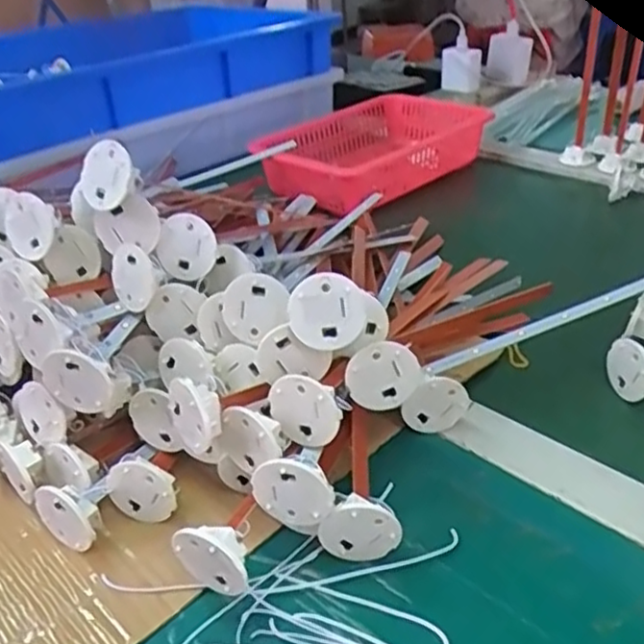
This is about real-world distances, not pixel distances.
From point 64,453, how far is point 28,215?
0.13 meters

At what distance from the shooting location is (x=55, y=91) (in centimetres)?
63.6

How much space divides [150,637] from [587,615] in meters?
0.20

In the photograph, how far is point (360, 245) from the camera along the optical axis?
52.9 cm

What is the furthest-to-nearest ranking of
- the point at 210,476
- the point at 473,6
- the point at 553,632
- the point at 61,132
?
the point at 473,6 > the point at 61,132 > the point at 210,476 > the point at 553,632

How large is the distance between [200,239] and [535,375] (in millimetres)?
243

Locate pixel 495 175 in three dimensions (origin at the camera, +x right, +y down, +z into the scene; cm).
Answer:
(20.4, -17.2, 80.0)

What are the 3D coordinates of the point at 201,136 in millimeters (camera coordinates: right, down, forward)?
(-136, -209, 768)

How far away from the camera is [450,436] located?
40.2cm

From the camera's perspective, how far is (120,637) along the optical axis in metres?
0.31

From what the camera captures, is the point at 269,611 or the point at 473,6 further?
the point at 473,6

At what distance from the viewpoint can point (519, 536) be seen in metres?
0.34

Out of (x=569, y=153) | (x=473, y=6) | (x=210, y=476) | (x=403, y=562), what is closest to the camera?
(x=403, y=562)

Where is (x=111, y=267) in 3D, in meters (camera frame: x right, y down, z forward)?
(-0.121, -0.031, 0.393)

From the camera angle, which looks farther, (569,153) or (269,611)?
(569,153)

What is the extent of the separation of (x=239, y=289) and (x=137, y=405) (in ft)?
0.28

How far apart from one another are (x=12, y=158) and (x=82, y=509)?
416mm

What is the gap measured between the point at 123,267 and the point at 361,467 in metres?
0.17

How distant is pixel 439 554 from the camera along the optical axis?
331 mm

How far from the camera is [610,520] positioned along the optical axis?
347mm

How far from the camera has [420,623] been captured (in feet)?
0.99

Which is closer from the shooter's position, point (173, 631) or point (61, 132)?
point (173, 631)

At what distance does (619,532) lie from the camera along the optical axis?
341mm
